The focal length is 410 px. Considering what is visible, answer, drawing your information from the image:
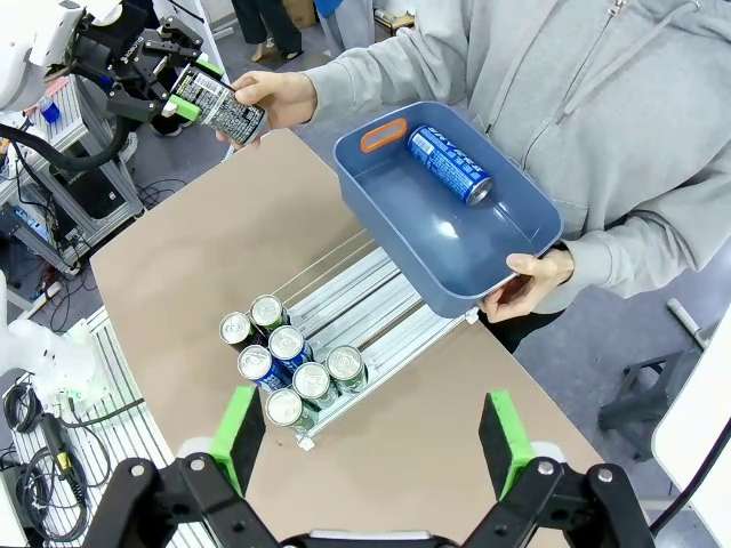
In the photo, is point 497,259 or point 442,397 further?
point 442,397

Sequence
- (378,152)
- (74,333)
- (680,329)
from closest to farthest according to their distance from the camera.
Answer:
(378,152)
(74,333)
(680,329)

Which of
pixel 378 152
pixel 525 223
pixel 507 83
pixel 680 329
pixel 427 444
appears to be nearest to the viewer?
pixel 507 83

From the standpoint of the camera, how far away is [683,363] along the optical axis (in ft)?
3.594

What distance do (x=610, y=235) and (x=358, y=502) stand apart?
0.555m

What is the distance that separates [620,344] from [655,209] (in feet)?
4.590

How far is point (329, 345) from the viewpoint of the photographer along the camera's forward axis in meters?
0.719

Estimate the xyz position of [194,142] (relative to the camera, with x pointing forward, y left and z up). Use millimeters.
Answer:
(2169, 993, 825)

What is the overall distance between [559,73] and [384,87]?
25.0cm

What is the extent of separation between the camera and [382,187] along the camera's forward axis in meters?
0.603

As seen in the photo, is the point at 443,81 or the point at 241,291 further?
the point at 241,291

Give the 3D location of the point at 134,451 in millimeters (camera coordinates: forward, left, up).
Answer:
(775, 521, -381)

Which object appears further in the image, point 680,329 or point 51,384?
point 680,329

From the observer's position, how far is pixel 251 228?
0.844 meters

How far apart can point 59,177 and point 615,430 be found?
2700mm

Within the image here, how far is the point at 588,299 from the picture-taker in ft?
5.477

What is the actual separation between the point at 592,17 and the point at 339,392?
0.648 meters

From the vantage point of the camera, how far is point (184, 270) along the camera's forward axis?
2.669ft

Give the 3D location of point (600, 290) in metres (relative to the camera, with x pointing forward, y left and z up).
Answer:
(1.681, -1.084, -0.034)

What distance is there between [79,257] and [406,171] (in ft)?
6.387

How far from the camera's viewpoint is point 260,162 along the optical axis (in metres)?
0.922

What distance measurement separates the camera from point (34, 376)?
718 mm

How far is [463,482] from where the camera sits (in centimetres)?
60.8
